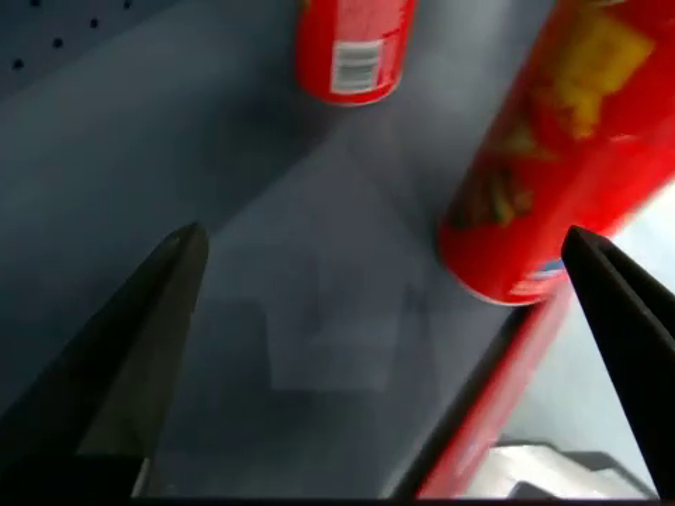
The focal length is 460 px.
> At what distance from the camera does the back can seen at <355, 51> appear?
approx. 247 mm
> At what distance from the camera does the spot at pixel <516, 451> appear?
approx. 205 mm
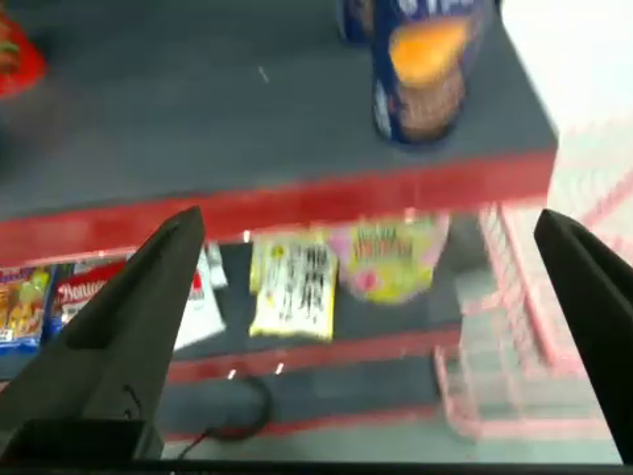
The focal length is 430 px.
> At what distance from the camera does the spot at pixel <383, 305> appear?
approx. 702 mm
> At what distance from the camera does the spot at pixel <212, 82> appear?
approx. 396 mm
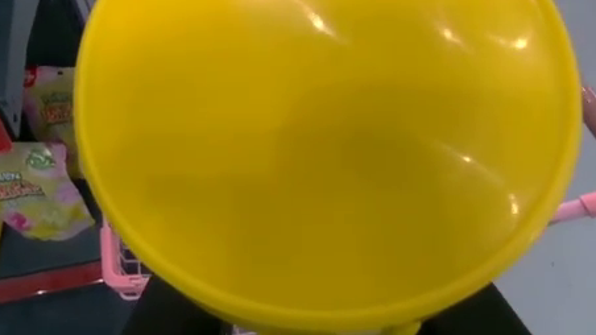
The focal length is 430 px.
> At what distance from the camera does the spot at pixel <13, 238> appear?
approx. 718 mm
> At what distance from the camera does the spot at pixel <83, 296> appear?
approx. 1053 mm
